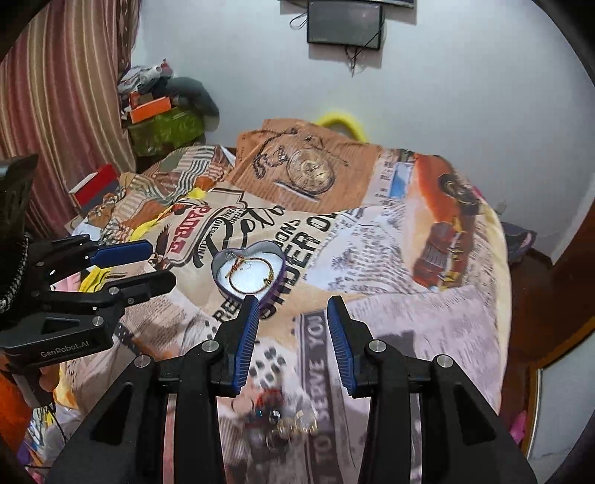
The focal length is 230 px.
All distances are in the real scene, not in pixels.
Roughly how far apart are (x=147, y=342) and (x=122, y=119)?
68.75 inches

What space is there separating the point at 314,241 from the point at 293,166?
279 mm

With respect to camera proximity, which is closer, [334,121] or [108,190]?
[108,190]

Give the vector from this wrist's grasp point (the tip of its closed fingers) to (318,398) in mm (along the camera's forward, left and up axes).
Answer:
(53, -26, -108)

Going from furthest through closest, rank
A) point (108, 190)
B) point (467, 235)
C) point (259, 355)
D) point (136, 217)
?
point (108, 190), point (136, 217), point (467, 235), point (259, 355)

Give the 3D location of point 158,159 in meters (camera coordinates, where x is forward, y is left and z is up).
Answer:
(1.378, 0.942, 0.626)

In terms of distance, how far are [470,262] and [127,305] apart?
530 mm

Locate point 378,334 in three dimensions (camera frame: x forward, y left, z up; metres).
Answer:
(0.232, -0.099, -0.099)

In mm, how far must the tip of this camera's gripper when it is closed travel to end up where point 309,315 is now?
139

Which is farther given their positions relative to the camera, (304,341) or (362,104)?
(362,104)

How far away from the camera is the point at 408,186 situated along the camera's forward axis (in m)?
0.584

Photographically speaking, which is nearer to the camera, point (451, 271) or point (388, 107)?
point (451, 271)

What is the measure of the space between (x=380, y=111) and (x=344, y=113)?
21.8 centimetres

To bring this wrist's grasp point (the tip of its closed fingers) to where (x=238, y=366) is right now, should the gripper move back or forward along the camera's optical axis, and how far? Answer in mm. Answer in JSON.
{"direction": "back", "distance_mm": 56}

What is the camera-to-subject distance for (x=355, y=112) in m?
1.146

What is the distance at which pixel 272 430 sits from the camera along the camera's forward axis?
156mm

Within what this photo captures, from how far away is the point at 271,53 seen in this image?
1.028 meters

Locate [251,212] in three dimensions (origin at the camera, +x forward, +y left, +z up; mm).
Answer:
(442, 75, 65)

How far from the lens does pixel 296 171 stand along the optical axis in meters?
0.561

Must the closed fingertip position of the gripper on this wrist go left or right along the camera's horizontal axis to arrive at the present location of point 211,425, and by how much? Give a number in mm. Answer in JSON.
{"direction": "left", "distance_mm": 22}

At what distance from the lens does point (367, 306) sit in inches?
9.93

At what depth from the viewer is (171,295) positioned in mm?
292

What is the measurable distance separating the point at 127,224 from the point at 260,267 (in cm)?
61.0

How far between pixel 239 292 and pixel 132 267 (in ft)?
0.792

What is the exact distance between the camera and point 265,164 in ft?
1.833

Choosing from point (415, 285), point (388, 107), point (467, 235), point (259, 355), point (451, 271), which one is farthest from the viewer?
point (388, 107)

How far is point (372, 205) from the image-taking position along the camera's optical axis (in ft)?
1.729
